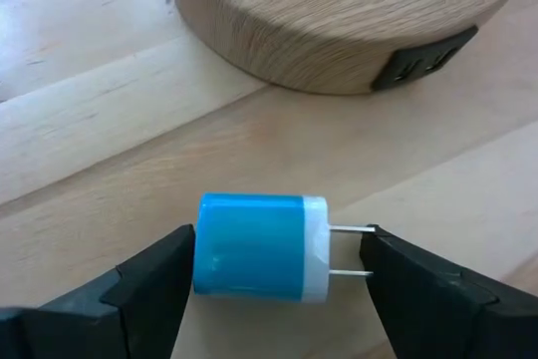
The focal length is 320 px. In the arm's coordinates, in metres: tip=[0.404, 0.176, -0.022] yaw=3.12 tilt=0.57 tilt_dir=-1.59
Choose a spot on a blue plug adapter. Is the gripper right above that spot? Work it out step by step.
Blue plug adapter: pixel (260, 247)
Where the gripper would land: (277, 239)
Error right in the picture ≈ -0.007 m
Error up in the picture ≈ -0.003 m
Picture right, in the arm's axes = (cos(yaw), sin(yaw)) = (cos(3.12), sin(3.12)) = (-1.000, 0.022)
Picture up, in the arm's axes = (-sin(yaw), cos(yaw)) = (-0.022, -1.000)
Move = error right · picture right + error up · picture up = -0.007 · (-1.000, 0.022) + (-0.003) · (-0.022, -1.000) = (0.007, 0.003) m
New position = tip + move = (0.404, 0.176) + (0.007, 0.003) = (0.411, 0.179) m
Length of the move = √(0.007² + 0.003²) = 0.008 m
Lined up (within 0.02 m)? 0.008 < 0.02, so yes
